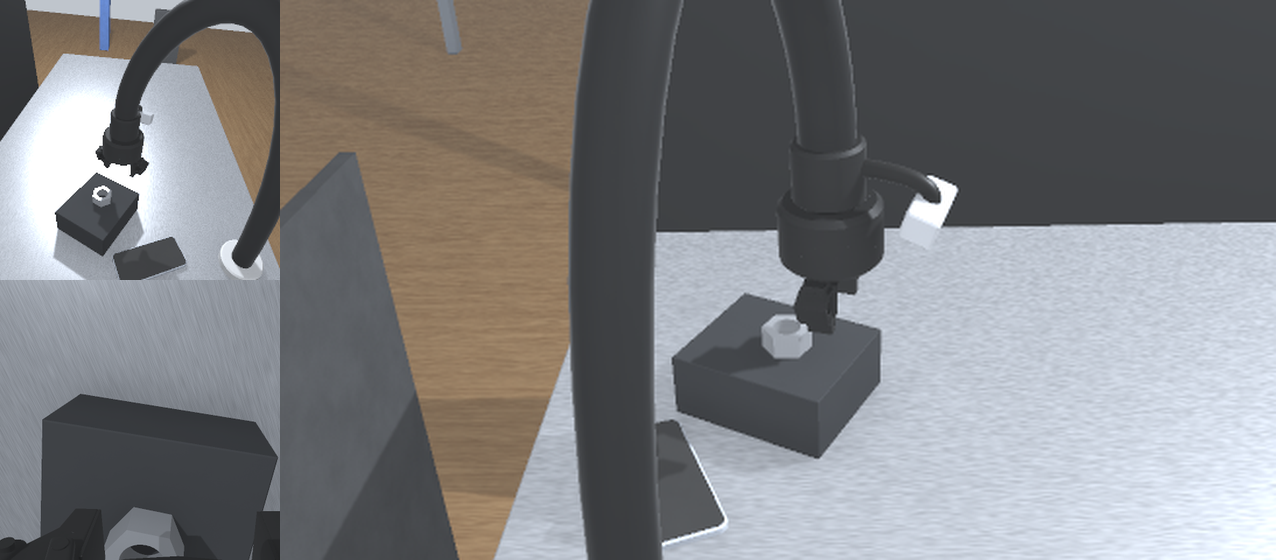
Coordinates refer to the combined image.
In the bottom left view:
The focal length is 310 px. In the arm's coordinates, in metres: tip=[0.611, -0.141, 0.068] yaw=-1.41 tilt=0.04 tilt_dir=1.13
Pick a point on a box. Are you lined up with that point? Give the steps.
Box: at (157, 471)
Going straight down, the gripper lands at: (182, 461)
Gap right in the picture ≈ -0.013 m
Gap up in the picture ≈ -0.006 m
Picture right, in the arm's axes = (cos(yaw), sin(yaw)) = (cos(-1.41), sin(-1.41)) = (0.160, -0.987)
Picture up, in the arm's axes = (-sin(yaw), cos(yaw)) = (0.987, 0.160)
Move = gap right × picture right + gap up × picture up = -0.013 × (0.160, -0.987) + (-0.006) × (0.987, 0.160) = (-0.008, 0.012) m
New position = tip + move = (0.611, -0.141) + (-0.008, 0.012) = (0.603, -0.129) m
Length of the move = √((-0.008)² + 0.012²) = 0.014 m
Lined up (within 0.02 m)? 0.014 < 0.02, so yes
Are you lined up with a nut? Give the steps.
Nut: at (144, 532)
Going straight down, the gripper lands at: (182, 461)
Gap right in the picture ≈ -0.018 m
Gap up in the picture ≈ -0.030 m
Picture right, in the arm's axes = (cos(yaw), sin(yaw)) = (cos(-1.41), sin(-1.41)) = (0.160, -0.987)
Picture up, in the arm's axes = (-sin(yaw), cos(yaw)) = (0.987, 0.160)
Move = gap right × picture right + gap up × picture up = -0.018 × (0.160, -0.987) + (-0.030) × (0.987, 0.160) = (-0.032, 0.013) m
New position = tip + move = (0.611, -0.141) + (-0.032, 0.013) = (0.579, -0.128) m
Length of the move = √((-0.032)² + 0.013²) = 0.035 m
Lined up (within 0.02 m)? 0.035 ≥ 0.02, so no
